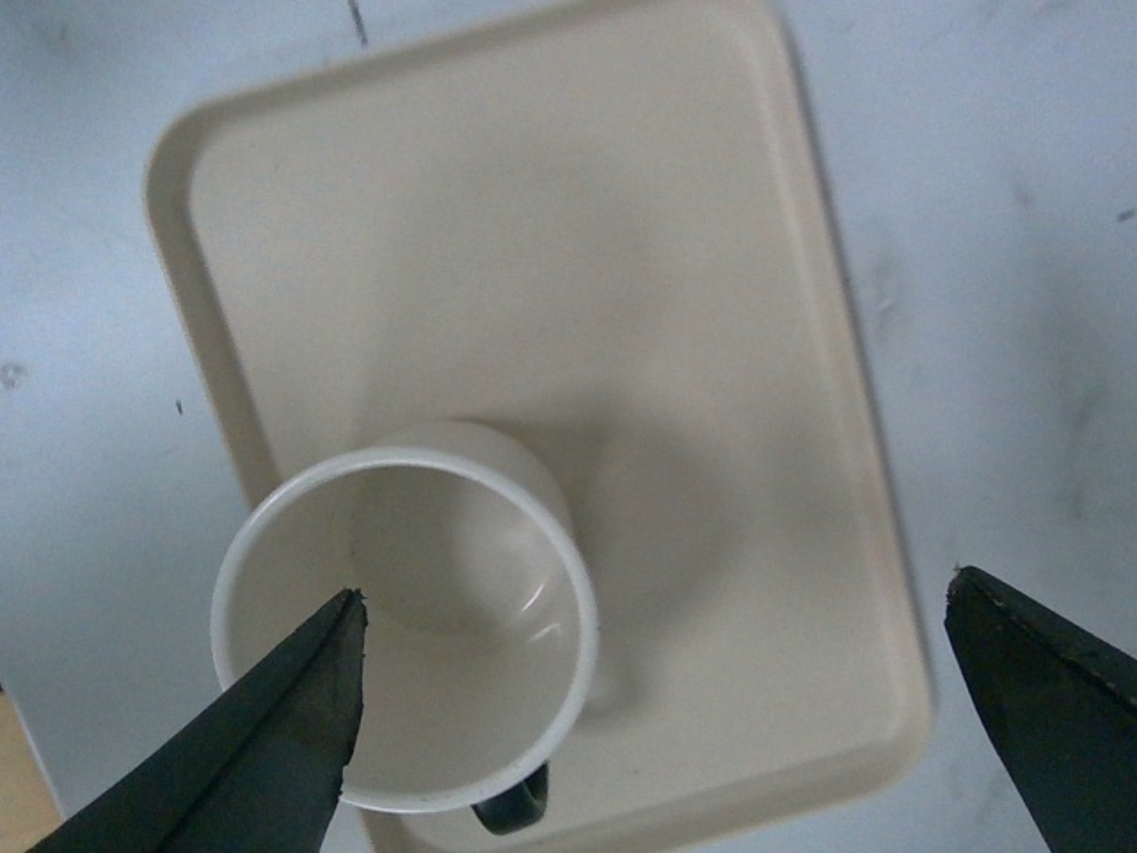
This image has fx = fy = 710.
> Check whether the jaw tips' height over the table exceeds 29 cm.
no
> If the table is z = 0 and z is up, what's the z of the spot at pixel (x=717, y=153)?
about 0.0 cm
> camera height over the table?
about 24.9 cm
